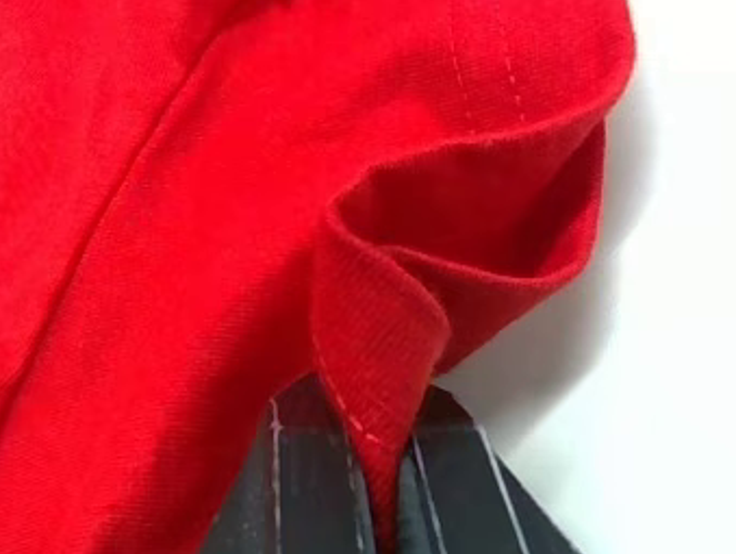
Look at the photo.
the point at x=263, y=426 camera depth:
7.1 cm
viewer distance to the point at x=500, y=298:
9.1 cm
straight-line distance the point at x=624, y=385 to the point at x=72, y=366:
6.6 cm
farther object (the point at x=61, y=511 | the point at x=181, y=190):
the point at x=181, y=190
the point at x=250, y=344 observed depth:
9.8 cm
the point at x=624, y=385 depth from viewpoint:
9.7 cm
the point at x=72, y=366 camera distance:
10.5 cm
